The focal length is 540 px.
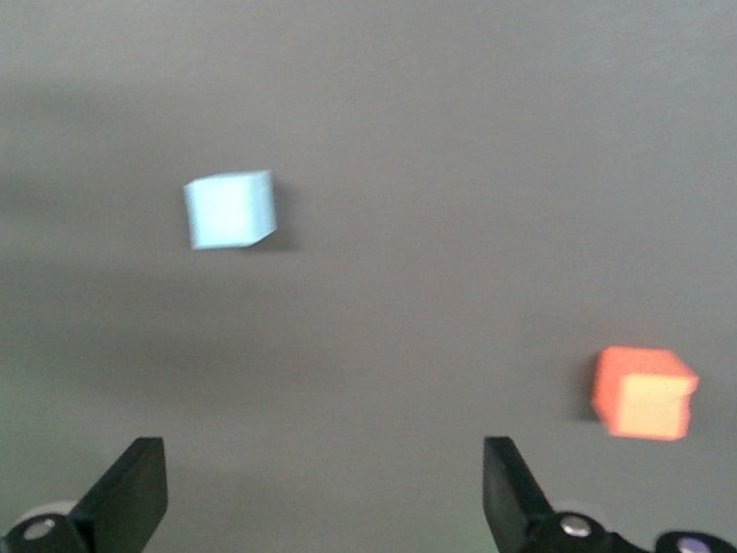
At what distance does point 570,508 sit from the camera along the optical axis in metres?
0.608

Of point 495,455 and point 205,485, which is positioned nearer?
point 495,455

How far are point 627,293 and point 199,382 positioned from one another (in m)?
0.461

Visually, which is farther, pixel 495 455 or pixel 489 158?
pixel 489 158

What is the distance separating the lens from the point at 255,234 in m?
0.506

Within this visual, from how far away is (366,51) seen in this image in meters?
0.499

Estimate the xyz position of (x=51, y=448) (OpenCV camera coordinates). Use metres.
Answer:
(-0.389, 0.211, 0.649)

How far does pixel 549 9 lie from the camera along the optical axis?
0.478 meters

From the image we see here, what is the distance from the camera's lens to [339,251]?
0.553 meters

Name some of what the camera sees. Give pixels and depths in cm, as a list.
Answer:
- orange block (643, 392): 50.0 cm
- blue block (230, 212): 49.1 cm

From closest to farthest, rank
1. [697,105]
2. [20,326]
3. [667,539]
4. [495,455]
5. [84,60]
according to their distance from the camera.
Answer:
[667,539], [495,455], [697,105], [84,60], [20,326]

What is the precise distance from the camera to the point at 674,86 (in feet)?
1.595

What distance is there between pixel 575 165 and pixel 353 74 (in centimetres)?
22.5

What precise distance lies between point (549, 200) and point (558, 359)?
16.4 cm

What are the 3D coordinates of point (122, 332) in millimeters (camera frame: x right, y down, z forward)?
(-276, 63, 599)

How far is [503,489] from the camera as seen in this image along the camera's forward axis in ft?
0.423

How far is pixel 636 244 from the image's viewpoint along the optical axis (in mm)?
526

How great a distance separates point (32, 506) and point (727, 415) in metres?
0.816
